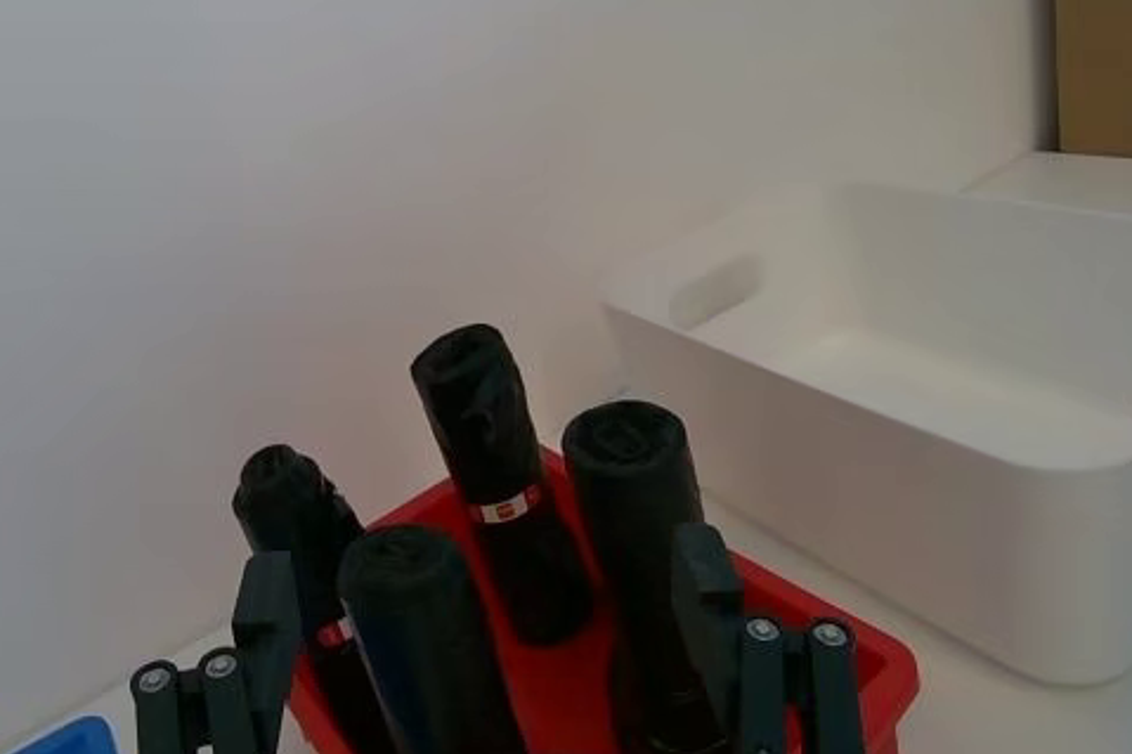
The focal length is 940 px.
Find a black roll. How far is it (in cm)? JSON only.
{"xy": [466, 377], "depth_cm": 39.4}
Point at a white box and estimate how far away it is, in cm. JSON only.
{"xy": [939, 384], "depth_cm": 55.0}
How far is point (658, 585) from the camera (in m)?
0.313
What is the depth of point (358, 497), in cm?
57.4
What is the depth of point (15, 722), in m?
0.495
